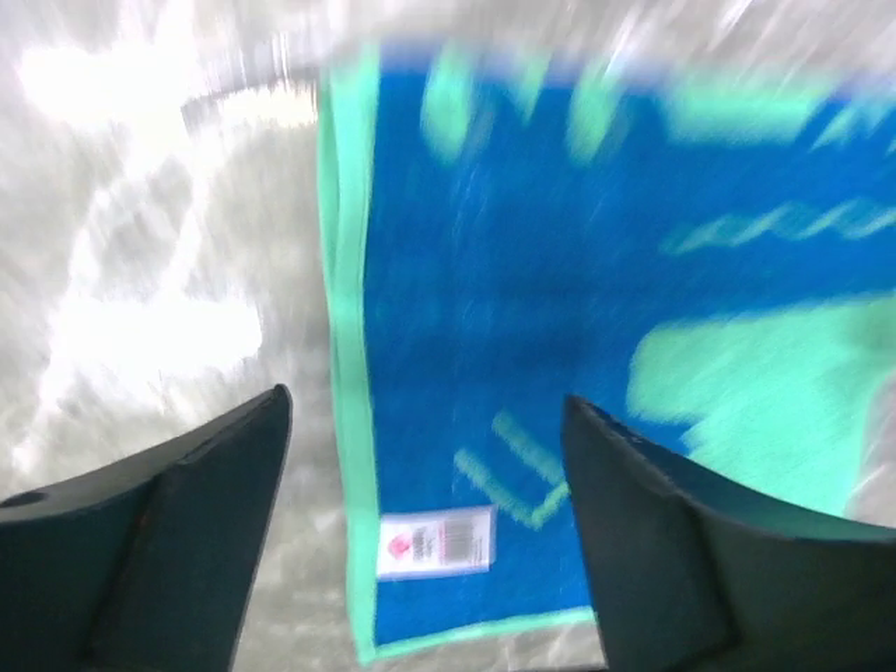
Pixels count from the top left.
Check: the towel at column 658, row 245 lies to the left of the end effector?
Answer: No.
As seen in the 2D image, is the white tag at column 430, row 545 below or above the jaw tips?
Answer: The white tag at column 430, row 545 appears below the jaw tips in the 2D image.
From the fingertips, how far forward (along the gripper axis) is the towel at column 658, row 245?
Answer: That'd be 9.2 cm.
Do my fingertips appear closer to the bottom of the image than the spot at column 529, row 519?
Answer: No.
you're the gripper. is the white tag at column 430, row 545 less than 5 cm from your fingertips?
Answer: No.
